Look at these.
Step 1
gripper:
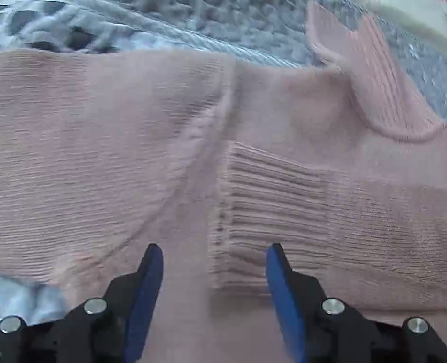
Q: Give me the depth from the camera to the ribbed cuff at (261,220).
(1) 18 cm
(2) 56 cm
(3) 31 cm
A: 1
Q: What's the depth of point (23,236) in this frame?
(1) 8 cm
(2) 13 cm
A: 2
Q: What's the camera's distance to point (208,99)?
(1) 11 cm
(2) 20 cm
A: 2
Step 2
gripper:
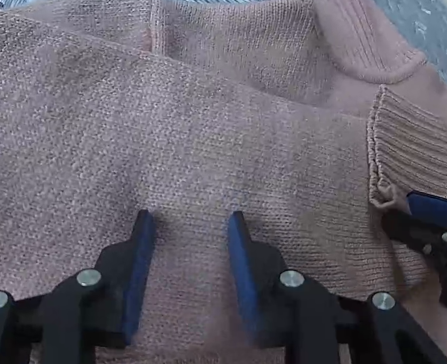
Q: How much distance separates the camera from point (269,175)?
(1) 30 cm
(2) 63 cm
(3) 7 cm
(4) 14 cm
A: 4
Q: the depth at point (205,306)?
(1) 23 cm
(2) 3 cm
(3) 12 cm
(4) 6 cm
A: 3
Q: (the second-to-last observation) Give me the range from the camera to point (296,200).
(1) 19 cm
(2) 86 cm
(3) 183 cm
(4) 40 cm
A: 1
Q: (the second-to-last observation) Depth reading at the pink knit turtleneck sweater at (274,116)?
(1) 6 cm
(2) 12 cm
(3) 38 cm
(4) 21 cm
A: 4
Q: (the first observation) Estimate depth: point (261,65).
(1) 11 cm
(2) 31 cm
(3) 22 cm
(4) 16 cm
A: 3
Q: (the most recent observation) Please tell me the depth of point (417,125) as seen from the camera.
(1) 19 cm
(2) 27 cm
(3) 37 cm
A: 1
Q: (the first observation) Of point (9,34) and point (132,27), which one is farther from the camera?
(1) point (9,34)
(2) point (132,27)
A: 2
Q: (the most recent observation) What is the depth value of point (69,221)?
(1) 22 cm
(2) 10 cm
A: 2
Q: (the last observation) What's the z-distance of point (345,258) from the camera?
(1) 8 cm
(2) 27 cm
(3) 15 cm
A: 3
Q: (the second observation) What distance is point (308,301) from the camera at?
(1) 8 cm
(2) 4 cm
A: 1
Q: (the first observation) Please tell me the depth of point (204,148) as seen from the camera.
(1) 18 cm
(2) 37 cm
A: 1
